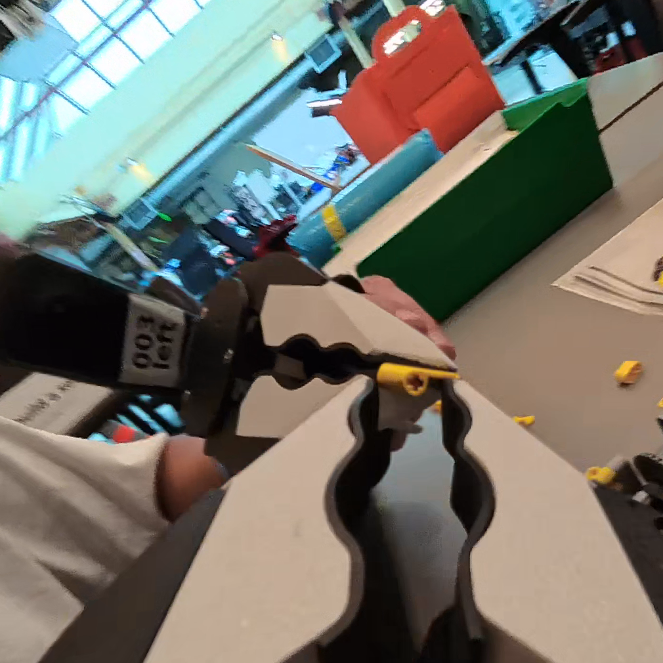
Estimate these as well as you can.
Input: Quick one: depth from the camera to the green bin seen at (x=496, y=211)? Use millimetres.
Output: The camera is 534 mm from the green bin seen at (x=496, y=211).
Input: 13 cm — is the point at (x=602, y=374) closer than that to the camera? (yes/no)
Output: no
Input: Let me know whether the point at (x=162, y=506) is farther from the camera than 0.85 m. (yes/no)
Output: no
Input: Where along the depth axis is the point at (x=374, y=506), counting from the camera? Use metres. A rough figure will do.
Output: Roughly 0.35 m.
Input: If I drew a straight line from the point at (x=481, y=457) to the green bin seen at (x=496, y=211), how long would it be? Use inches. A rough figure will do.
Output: It comes to 19 in.
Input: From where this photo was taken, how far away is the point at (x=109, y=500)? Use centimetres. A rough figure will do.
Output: 42 cm.
